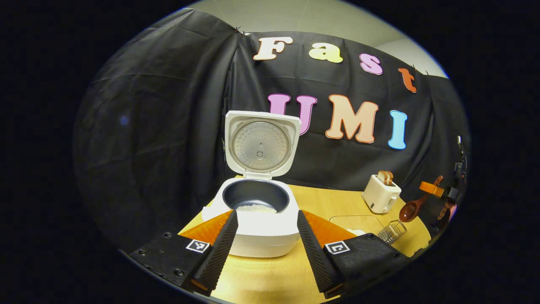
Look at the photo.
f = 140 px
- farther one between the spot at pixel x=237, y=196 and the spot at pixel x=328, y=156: the spot at pixel x=328, y=156
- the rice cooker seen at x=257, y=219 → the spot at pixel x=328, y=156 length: 661 mm
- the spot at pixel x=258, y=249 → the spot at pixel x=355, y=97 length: 877 mm
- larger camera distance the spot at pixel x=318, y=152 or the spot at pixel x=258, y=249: the spot at pixel x=318, y=152
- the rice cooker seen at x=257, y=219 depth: 215 mm
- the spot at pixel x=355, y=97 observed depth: 602 mm
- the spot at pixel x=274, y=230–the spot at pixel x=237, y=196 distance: 249 mm
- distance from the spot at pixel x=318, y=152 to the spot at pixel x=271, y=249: 661 mm
